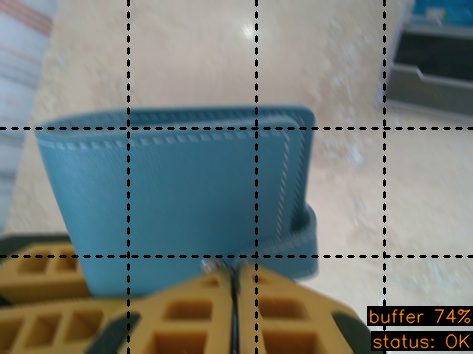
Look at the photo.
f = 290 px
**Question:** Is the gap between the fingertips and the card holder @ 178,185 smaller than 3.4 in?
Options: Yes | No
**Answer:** Yes

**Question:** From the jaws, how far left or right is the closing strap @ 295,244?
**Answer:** right by 0.8 in

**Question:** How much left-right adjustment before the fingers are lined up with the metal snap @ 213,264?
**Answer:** left by 0.3 in

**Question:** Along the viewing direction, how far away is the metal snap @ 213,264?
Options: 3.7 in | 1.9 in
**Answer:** 3.7 in

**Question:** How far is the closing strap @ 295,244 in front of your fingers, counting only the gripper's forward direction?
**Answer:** 0.2 in

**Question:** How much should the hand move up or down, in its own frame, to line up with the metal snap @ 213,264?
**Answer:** up by 0.2 in

